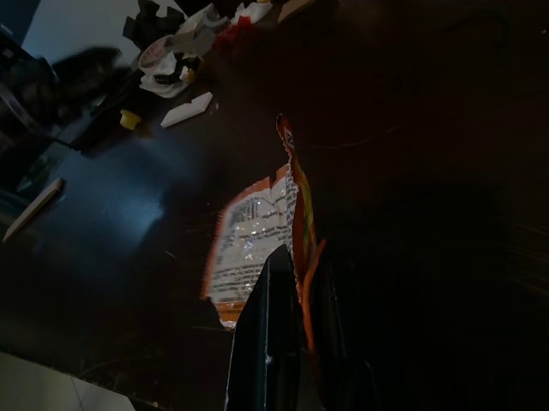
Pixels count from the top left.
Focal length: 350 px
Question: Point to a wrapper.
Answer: (250, 235)

